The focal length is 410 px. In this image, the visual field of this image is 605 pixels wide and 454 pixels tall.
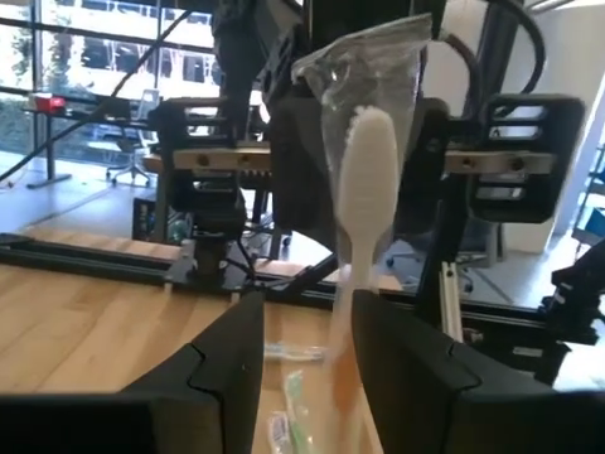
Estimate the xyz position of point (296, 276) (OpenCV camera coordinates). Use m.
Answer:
(-0.010, 0.079, 0.650)

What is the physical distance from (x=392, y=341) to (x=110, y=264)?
26.08 inches

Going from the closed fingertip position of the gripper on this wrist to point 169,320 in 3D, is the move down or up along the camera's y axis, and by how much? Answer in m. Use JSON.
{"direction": "down", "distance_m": 0.109}

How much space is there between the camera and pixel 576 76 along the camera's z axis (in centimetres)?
362.3

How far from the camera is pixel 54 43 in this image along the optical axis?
391.7 centimetres

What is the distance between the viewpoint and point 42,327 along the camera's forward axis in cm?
48.0

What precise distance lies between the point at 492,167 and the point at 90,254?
2.187ft

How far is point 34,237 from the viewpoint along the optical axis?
2.318ft

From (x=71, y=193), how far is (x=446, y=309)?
13.395ft

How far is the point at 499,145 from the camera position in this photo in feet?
0.621

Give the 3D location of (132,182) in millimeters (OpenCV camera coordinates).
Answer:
(-1777, -468, 4161)

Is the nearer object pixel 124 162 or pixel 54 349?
pixel 54 349

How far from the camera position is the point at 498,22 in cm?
55.3

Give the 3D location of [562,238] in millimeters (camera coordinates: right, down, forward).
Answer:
(2502, 117, 4086)

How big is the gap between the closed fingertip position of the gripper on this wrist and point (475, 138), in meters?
0.124

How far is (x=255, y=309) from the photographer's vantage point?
9.1 centimetres

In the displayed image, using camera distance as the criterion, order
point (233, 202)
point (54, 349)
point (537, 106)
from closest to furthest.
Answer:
point (537, 106)
point (233, 202)
point (54, 349)

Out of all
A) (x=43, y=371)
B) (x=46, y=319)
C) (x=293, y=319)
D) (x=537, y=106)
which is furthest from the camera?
(x=293, y=319)

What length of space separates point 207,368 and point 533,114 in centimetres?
18.3

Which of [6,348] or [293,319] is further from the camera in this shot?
[293,319]

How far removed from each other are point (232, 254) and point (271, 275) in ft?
0.247

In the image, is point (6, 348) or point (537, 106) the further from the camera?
point (6, 348)

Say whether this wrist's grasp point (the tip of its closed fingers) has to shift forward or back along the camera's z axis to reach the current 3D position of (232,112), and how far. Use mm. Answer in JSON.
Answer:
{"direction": "forward", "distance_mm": 83}

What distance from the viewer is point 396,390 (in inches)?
3.10

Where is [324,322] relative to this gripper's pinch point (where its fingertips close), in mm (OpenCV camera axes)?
(29, 122, 504)

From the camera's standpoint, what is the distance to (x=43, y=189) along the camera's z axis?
12.566ft

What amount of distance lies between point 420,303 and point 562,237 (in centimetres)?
412.9
